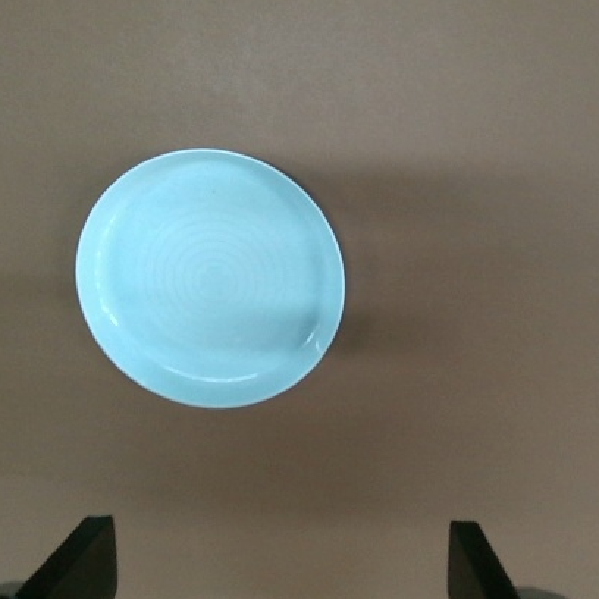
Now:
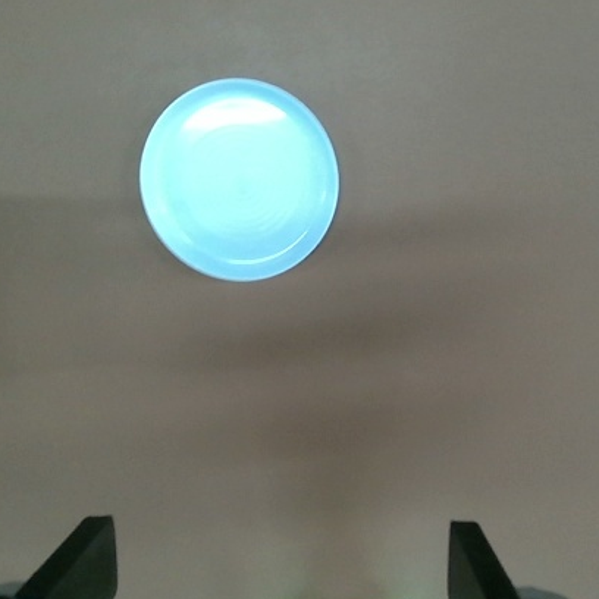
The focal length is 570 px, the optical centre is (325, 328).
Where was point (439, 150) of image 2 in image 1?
[486, 272]
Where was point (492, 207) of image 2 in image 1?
[543, 352]
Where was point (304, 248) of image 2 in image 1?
[288, 375]
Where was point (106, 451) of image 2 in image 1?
[9, 574]
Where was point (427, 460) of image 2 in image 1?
out of view
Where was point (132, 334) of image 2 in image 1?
[54, 445]
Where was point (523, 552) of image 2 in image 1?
out of view
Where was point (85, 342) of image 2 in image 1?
out of view
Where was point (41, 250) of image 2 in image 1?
out of view
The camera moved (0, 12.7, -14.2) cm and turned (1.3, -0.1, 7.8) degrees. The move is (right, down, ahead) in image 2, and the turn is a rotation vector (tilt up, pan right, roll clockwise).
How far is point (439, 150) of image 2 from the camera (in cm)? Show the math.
Match in image 1: (486, 272)
Lens distortion: small
Corrected for the turn = (486, 272) rotated by (-1.3, 0.1, -7.8) degrees = (478, 264)
Shift in y = 264 - 150 = 114 px
Pixels from centre = 264 - 328 = -64 px
Depth = (focal length * move down - pixels from centre * move ahead) / shift = (570 * 12.7 - (-64) * (-14.2)) / 114 = (7239 - 908.8) / 114 = 6330.2 / 114 = 55.5 cm
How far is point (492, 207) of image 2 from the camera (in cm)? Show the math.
Match in image 1: (543, 352)
Lens distortion: small
Corrected for the turn = (543, 352) rotated by (-1.3, 0.1, -7.8) degrees = (546, 335)
Shift in y = 335 - 207 = 128 px
Pixels from centre = 335 - 328 = 7 px
Depth = (focal length * move down - pixels from centre * move ahead) / shift = (570 * 12.7 - 7 * (-14.2)) / 128 = (7239 - (-99.4)) / 128 = 7338.4 / 128 = 57.3 cm
